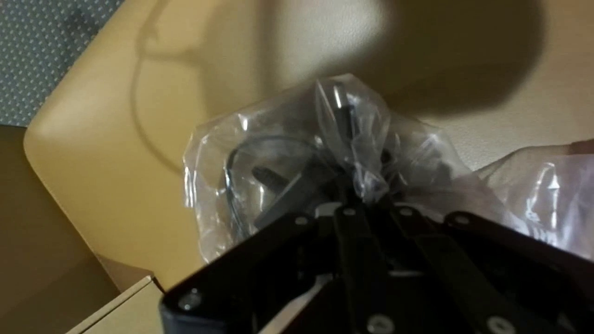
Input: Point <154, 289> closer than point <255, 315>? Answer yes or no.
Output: No.
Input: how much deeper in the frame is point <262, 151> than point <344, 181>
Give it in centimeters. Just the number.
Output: 2.8
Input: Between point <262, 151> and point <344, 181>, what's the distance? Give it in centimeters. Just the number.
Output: 5.4
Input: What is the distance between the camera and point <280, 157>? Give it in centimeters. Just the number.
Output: 18.9
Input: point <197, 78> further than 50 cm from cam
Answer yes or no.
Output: No.
